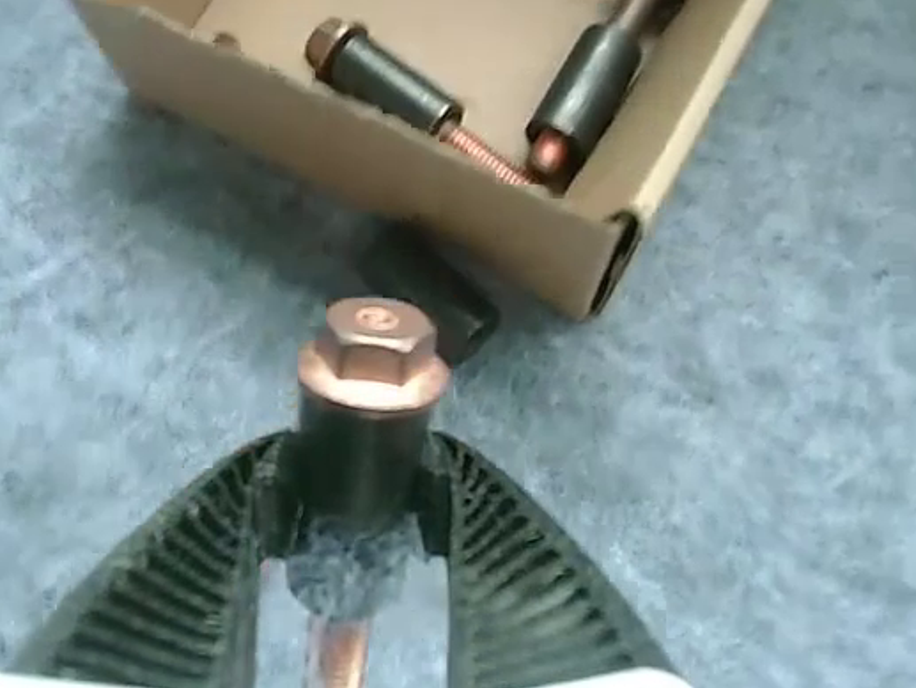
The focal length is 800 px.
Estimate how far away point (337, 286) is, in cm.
20.8
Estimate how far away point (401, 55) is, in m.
0.231
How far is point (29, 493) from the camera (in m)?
0.195
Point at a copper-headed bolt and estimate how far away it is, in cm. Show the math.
Location: (344, 59)
Edges: (311, 33), (507, 158)
Size in pixels = √((507 - 311)² + (158 - 33)²) = 232 px
True size ≈ 6.2 cm
Depth = focal length × true size / size in pixels = 800 × 6.2 / 232 = 21.4 cm
